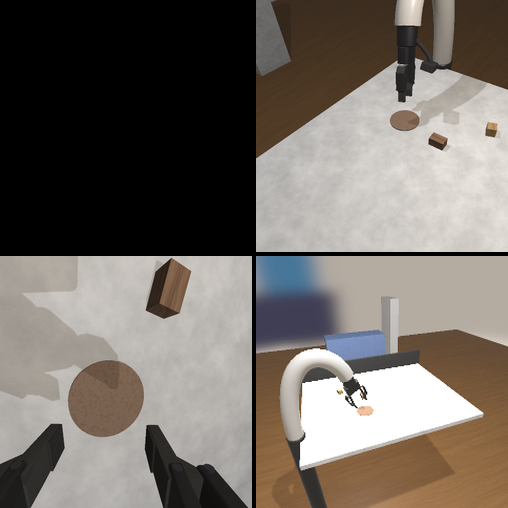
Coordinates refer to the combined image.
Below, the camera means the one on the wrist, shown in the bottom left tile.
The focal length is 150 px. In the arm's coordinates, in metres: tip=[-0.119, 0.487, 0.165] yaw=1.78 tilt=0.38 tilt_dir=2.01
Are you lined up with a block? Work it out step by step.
Block: pixel (168, 289)
Spot straight below the gripper: (88, 407)
Offset right in the image ≈ 0.089 m
Offset up in the image ≈ 0.134 m
Image right, in the arm's axes = (cos(yaw), sin(yaw)) = (cos(1.78), sin(1.78)) = (-0.208, 0.978)
Image up, in the arm's axes = (-sin(yaw), cos(yaw)) = (-0.978, -0.208)
Move = offset right × image right + offset up × image up = 0.089 × (-0.208, 0.978) + 0.134 × (-0.978, -0.208) = (-0.150, 0.059) m
Goal = tip + move = (-0.119, 0.487) + (-0.150, 0.059) = (-0.269, 0.546) m
Distance to move = √((-0.150)² + 0.059²) = 0.161 m
Lined up (within 0.02 m)? 0.161 ≥ 0.02, so no
